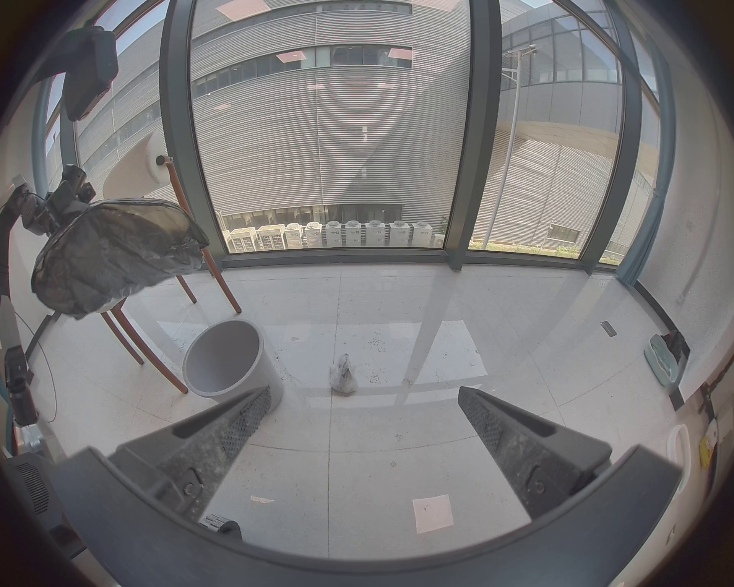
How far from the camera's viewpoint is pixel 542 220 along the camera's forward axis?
3.513 ft

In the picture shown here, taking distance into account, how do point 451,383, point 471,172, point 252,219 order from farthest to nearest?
point 252,219
point 471,172
point 451,383

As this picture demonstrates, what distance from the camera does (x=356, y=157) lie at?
0.87 meters

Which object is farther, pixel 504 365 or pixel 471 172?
pixel 471 172

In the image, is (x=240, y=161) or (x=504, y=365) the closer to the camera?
(x=504, y=365)

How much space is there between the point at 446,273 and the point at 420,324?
450 mm

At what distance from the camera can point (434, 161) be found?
2.906 ft

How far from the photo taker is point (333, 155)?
860 millimetres

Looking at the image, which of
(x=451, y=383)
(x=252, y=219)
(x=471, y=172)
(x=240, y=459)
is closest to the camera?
(x=240, y=459)

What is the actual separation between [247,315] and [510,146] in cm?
164.7

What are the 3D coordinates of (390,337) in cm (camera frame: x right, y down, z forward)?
(9.5, 16.7, 75.5)

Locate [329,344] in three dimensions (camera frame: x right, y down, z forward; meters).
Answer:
(-0.136, 0.190, 0.727)

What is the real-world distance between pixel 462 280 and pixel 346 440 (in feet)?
3.13

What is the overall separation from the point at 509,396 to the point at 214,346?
37.75 inches

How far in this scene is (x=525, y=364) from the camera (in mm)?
631

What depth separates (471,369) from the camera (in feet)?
2.09

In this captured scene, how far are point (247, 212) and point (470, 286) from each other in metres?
1.34

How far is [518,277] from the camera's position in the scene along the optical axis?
1086mm

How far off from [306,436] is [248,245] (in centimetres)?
113.0

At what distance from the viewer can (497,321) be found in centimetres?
80.7

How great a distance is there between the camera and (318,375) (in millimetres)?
631

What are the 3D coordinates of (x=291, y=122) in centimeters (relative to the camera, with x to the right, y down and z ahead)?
(-35.8, -82.5, 73.6)

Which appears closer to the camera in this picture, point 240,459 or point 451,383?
point 240,459
